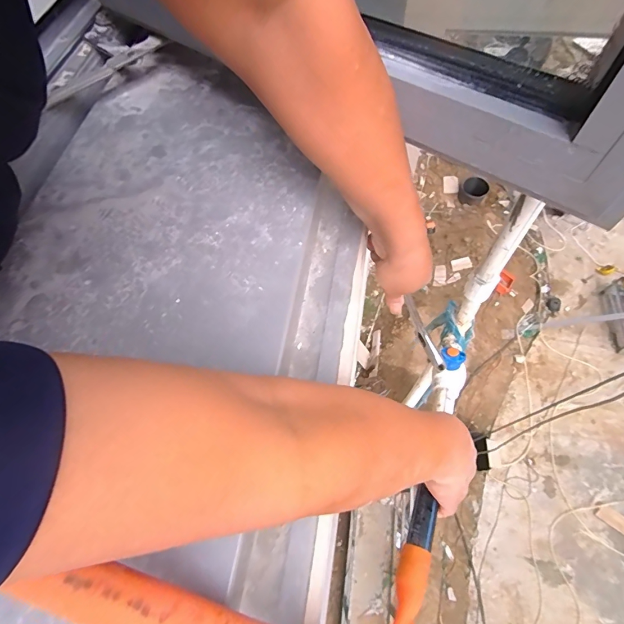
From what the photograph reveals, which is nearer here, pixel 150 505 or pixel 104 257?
pixel 150 505

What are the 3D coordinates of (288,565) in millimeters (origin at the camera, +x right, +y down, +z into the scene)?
(-17, 181, 264)

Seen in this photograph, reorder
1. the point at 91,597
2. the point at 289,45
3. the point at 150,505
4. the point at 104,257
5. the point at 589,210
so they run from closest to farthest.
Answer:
the point at 150,505 < the point at 91,597 < the point at 289,45 < the point at 589,210 < the point at 104,257

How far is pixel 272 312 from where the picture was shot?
29.9 cm

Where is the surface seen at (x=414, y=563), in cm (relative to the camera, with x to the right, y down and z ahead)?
(9.8, 24.2, 35.4)

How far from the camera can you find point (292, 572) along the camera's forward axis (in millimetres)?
261

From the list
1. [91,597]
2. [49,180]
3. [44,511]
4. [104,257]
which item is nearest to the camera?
[44,511]

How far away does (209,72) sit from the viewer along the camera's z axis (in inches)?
17.58

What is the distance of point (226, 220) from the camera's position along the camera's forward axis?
343 millimetres

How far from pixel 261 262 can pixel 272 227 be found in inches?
1.54

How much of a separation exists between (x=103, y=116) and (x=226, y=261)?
254 mm

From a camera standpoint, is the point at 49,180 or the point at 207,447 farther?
the point at 49,180

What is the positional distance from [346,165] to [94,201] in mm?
250

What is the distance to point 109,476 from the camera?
0.394 ft

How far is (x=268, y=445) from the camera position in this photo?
6.84 inches

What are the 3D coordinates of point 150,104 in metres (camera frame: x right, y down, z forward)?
(-0.185, -0.238, 0.422)

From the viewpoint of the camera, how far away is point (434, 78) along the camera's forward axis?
266mm

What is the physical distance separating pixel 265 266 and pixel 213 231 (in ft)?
0.212

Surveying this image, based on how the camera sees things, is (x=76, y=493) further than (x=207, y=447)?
No

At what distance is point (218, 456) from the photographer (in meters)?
0.153

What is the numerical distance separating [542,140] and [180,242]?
288mm

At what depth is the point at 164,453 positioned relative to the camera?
0.135 metres

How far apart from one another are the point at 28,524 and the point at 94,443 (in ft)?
0.083
